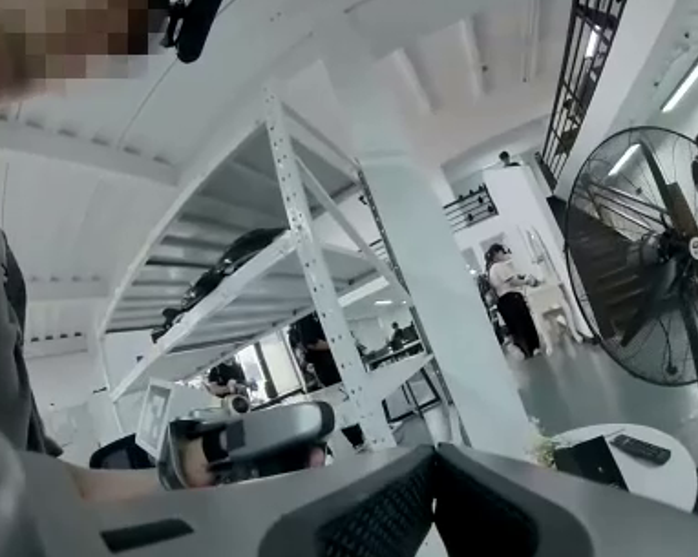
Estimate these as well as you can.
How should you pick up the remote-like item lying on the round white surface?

Grip it gently across its narrow sides and lift it straight up, without squeezing the buttons.

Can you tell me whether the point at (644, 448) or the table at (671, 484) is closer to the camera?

The table, by the look of it.

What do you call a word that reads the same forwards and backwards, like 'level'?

A word like that is called a palindrome.

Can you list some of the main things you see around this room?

Metal shelving, a large fan, a round white table, people, a railing

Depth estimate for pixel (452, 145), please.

20.8 feet from the camera.

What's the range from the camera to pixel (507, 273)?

Approximately 10.0 feet.

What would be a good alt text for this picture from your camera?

A tilted wide-angle view of a bright, white indoor workspace with people in the background.

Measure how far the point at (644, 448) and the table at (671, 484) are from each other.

0.4 feet or so.

